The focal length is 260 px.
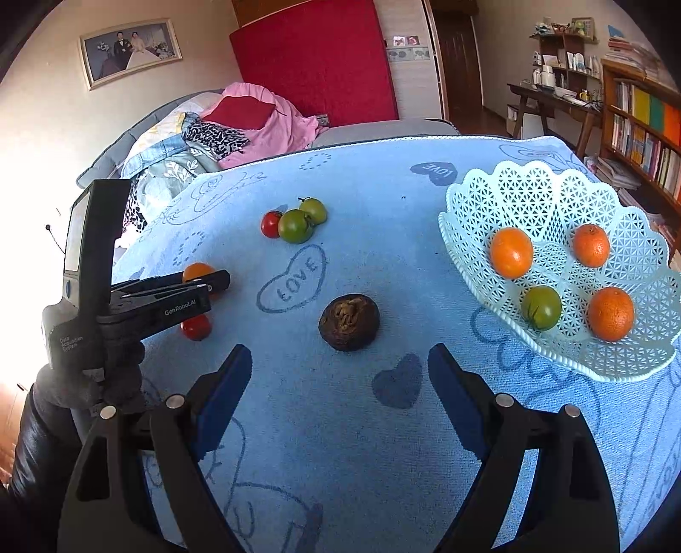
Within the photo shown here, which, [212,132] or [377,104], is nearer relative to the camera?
[212,132]

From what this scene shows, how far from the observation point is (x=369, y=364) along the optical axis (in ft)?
0.530

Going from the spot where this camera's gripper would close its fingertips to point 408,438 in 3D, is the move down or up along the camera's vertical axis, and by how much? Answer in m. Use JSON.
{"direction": "down", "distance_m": 0.053}

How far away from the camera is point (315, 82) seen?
233.9 centimetres

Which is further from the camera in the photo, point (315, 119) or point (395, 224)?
point (315, 119)

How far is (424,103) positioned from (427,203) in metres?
3.176

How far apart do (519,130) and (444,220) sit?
2.748m

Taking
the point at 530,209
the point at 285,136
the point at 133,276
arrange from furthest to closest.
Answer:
the point at 285,136 > the point at 133,276 > the point at 530,209

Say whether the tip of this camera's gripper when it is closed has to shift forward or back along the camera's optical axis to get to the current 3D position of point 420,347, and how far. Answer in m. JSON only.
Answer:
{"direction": "forward", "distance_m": 0.032}

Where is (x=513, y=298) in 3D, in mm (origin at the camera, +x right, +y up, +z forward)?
(128, -14, 159)

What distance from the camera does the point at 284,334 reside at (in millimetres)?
193

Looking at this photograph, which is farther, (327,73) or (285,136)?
(327,73)

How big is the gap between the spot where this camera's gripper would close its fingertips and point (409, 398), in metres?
0.055

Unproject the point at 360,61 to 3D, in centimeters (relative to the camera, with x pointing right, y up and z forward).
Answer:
(25.0, 232.3, 207.6)

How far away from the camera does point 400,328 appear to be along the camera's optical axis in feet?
0.571

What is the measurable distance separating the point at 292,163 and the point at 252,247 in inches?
9.25

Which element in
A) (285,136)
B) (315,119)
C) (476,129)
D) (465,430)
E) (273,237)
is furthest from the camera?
(476,129)

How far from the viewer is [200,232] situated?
330 mm

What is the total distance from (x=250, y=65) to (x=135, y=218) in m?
2.767

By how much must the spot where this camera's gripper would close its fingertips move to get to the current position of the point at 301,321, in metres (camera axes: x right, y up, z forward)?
(-0.028, 0.004, 0.068)

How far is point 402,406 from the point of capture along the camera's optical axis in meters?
0.138

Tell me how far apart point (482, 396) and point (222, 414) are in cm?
9.0

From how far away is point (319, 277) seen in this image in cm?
22.5

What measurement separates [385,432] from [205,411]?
104 millimetres

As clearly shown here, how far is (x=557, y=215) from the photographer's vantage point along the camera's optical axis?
180 millimetres

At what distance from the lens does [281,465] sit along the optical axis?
0.414 ft

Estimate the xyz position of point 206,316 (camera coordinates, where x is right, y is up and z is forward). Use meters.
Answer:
(-0.116, -0.033, 0.209)
